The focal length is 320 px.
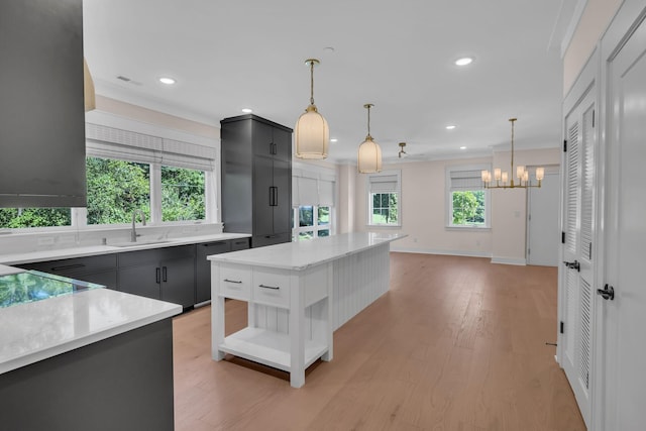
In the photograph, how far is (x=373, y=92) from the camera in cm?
381

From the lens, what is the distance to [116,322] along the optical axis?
3.36 feet

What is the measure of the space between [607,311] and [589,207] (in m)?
0.66

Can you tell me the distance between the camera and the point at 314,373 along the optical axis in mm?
2439

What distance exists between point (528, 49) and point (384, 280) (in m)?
3.11

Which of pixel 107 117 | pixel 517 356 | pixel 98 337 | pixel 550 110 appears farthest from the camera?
pixel 550 110

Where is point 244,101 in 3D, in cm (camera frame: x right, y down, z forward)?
(-99, -145, 411)

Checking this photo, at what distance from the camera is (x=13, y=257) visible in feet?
8.53

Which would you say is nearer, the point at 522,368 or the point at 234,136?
the point at 522,368

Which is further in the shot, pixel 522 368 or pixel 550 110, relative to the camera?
pixel 550 110

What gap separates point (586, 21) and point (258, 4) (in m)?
2.07

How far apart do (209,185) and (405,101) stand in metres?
3.05

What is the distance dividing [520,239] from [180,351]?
689 cm

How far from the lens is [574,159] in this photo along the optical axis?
7.34 ft

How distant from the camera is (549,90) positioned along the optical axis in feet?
12.3

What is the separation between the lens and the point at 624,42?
4.25ft

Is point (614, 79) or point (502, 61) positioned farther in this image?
point (502, 61)

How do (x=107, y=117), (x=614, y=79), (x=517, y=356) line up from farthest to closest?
(x=107, y=117) > (x=517, y=356) > (x=614, y=79)

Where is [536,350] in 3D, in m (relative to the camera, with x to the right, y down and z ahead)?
(1.86, 1.18, 2.83)

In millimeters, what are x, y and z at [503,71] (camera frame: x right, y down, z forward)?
(1802, -1444, 3246)

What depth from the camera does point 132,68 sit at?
3102 millimetres

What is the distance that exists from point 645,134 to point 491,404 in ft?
5.79

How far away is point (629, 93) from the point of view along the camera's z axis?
4.12 feet
